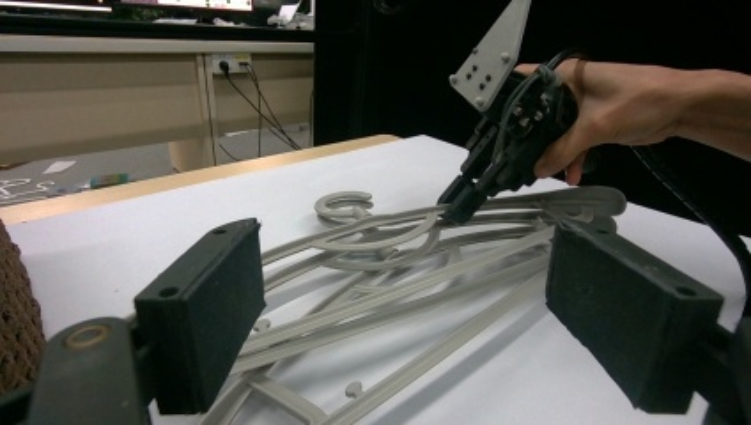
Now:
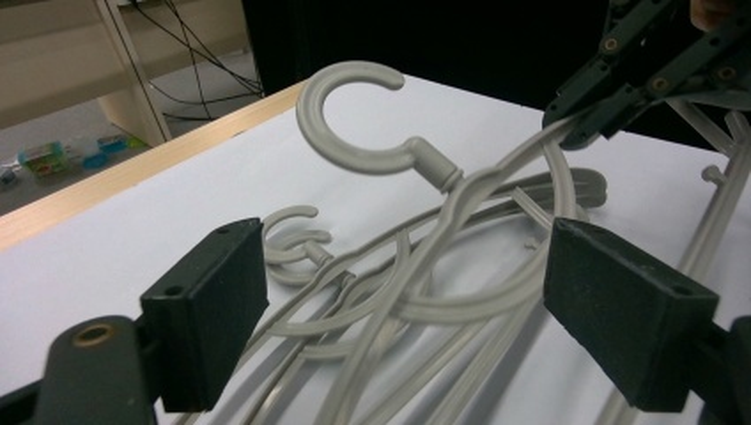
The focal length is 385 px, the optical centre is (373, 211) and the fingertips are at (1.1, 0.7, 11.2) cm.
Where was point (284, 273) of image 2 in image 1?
[332, 224]
